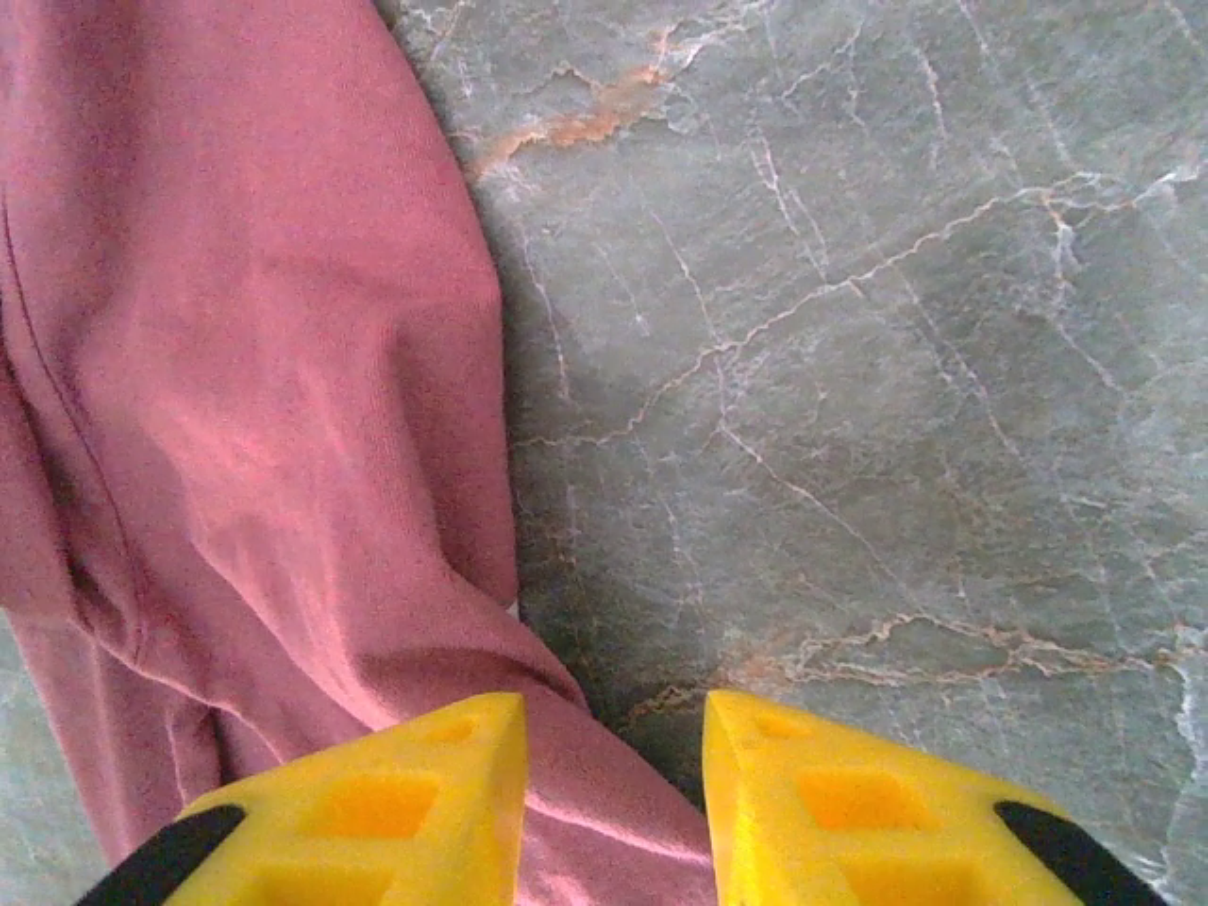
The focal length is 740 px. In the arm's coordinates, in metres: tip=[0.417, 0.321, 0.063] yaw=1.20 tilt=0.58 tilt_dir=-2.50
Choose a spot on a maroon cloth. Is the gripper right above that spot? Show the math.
Maroon cloth: at (257, 570)
Going straight down, the gripper lands at: (725, 619)
Error right in the image ≈ -0.101 m
Error up in the image ≈ -0.002 m
Image right, in the arm's axes = (cos(yaw), sin(yaw)) = (cos(1.20), sin(1.20)) = (0.362, 0.932)
Image up, in the arm's axes = (-sin(yaw), cos(yaw)) = (-0.932, 0.362)
Move = error right * image right + error up * image up = -0.101 * (0.362, 0.932) + (-0.002) * (-0.932, 0.362) = (-0.035, -0.095) m
Goal = tip + move = (0.417, 0.321) + (-0.035, -0.095) = (0.382, 0.226) m
Distance to move = sqrt((-0.035)^2 + (-0.095)^2) = 0.101 m
Lined up (within 0.02 m)? 0.101 >= 0.02, so no
